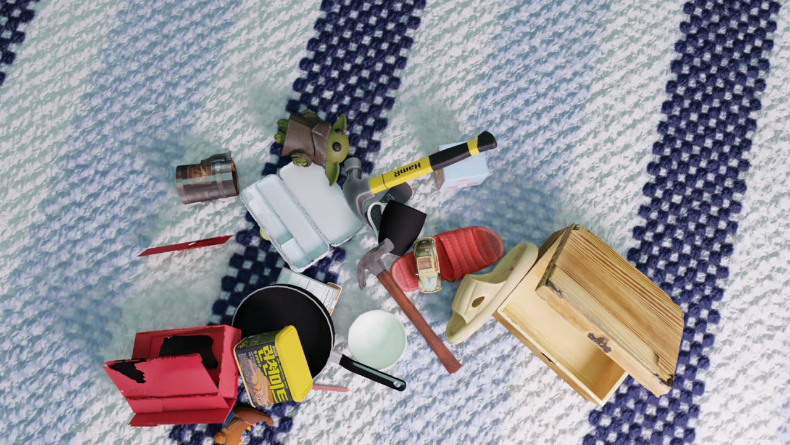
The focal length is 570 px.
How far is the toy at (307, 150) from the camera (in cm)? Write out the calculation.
Edges: (279, 120), (333, 184)
Physical size ~ 17.3 cm
Apparent size = sqrt((333 - 279)**2 + (184 - 120)**2) = 84 px
Depth = focal length * physical size / apparent size = 570 * 17.3 / 84 = 117.4 cm
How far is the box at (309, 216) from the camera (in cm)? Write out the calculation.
Edges: (269, 174), (324, 257)
Physical size ~ 20.4 cm
Apparent size = sqrt((324 - 269)**2 + (257 - 174)**2) = 100 px
Depth = focal length * physical size / apparent size = 570 * 20.4 / 100 = 116.3 cm
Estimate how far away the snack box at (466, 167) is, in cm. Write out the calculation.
Edges: (435, 172), (489, 172)
Physical size ~ 11.2 cm
Apparent size = 489 - 435 = 54 px
Depth = focal length * physical size / apparent size = 570 * 11.2 / 54 = 118.2 cm
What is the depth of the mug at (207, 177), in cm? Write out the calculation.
Edges: (176, 184), (237, 172)
Physical size ~ 12.7 cm
Apparent size = sqrt((237 - 176)**2 + (184 - 172)**2) = 62 px
Depth = focal length * physical size / apparent size = 570 * 12.7 / 62 = 116.8 cm
